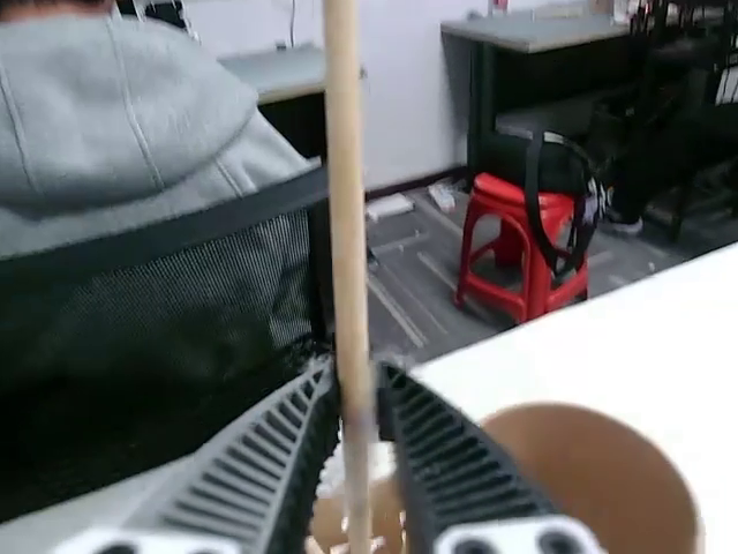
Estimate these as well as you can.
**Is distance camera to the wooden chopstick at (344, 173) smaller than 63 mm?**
no

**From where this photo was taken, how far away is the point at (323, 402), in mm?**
115 mm

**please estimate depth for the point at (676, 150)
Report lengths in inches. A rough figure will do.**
67 in

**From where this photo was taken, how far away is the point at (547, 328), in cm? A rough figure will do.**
49 cm

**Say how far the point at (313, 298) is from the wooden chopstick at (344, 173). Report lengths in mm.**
392 mm

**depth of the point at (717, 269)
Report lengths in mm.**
525 mm

